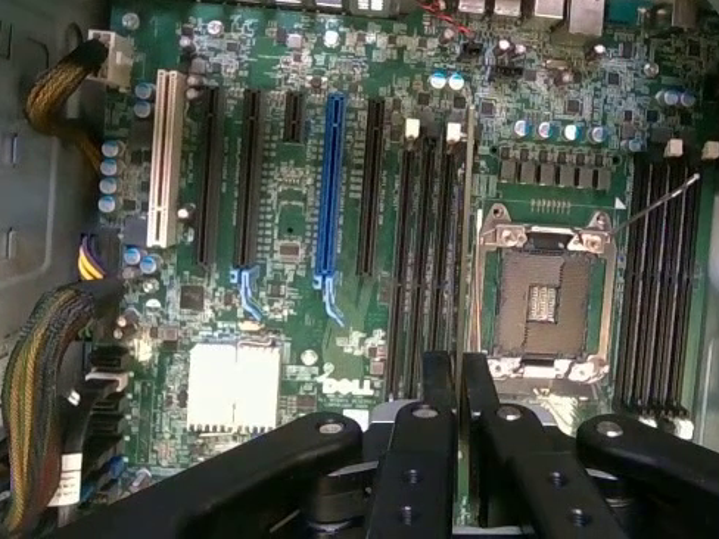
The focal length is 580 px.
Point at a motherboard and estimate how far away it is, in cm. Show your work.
Location: (341, 196)
Edges: (117, 237), (708, 233)
Apparent size = √((708 − 117)² + (237 − 233)²) = 591 px
Actual size ≈ 31.0 cm
Distance from the camera = focal length × actual size / apparent size = 580 × 31.0 / 591 = 30.4 cm
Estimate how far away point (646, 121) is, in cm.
31.1
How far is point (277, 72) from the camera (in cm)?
29.7
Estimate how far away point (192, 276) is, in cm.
29.7
